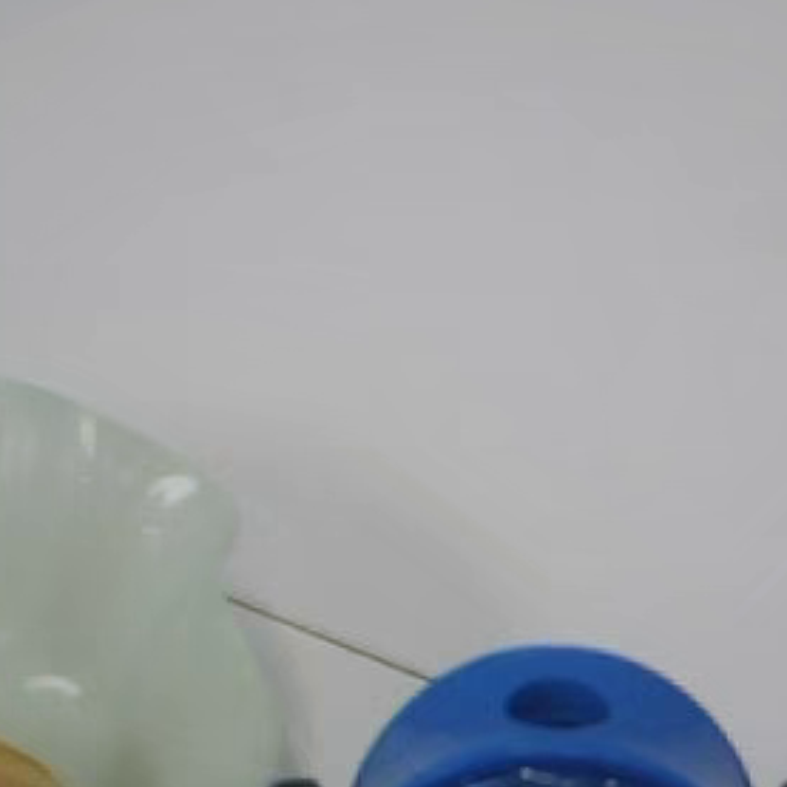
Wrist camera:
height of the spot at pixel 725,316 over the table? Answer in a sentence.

Its height is 0.0cm.

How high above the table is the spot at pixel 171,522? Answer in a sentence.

It's 4.7cm up.

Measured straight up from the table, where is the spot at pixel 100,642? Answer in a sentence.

Its height is 2.2cm.

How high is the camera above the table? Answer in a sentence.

The camera is at 25.5cm.

